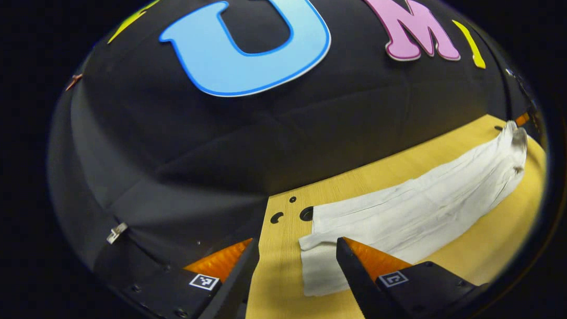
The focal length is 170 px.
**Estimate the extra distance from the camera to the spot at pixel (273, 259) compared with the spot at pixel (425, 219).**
~84 millimetres

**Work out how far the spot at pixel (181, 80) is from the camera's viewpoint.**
~289 millimetres

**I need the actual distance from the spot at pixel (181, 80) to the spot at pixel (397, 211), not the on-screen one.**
~566 millimetres

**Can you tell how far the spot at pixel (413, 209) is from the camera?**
~241 millimetres

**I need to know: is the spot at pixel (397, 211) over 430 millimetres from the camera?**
no

